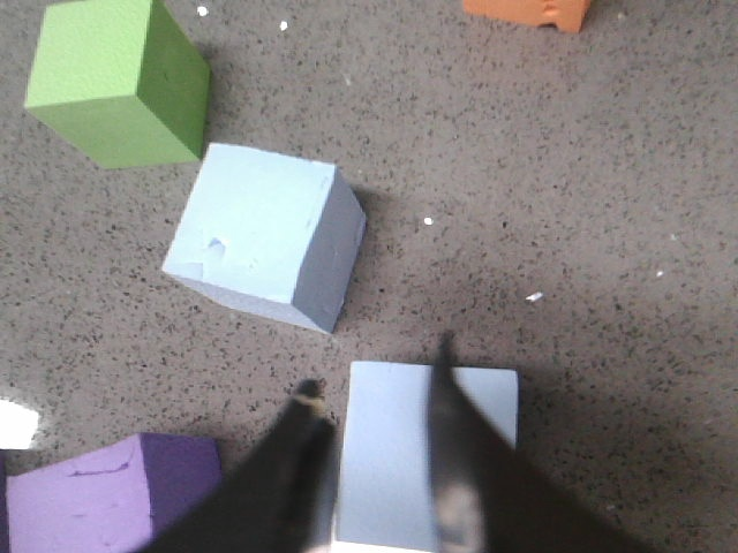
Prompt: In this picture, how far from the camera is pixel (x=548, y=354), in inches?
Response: ~9.7 inches

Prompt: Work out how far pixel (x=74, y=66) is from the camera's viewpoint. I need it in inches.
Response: ~10.7 inches

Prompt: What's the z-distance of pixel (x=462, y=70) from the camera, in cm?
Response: ~29.9 centimetres

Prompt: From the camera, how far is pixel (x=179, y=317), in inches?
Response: ~11.4 inches

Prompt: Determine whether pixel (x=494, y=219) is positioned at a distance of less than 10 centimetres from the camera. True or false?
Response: false

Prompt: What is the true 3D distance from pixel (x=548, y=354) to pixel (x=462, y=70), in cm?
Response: ~15.2 centimetres

